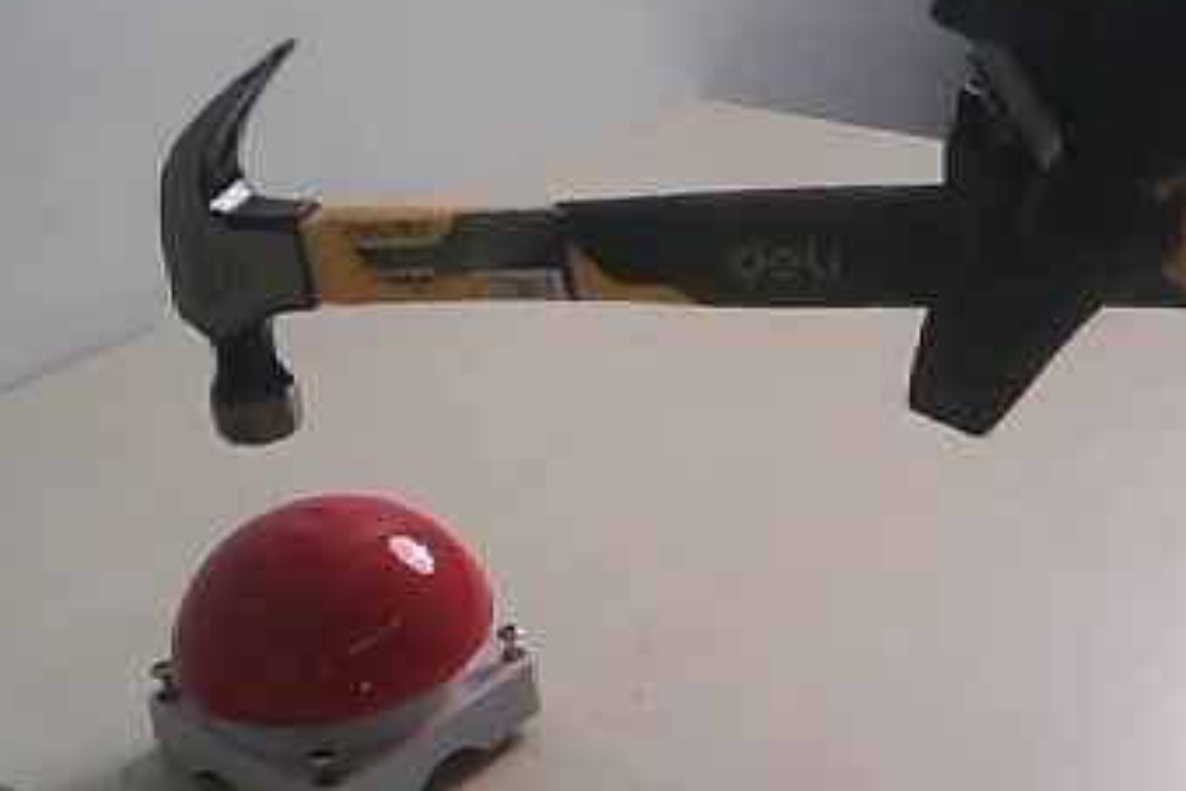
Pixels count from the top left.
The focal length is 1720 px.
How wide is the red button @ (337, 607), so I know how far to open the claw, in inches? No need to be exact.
I'd say 3 inches.

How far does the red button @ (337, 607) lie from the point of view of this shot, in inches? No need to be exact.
I'd say 19 inches.

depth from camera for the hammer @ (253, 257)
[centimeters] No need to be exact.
41 centimeters from the camera.

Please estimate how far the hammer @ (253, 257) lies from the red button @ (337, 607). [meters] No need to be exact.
Looks like 0.11 meters.

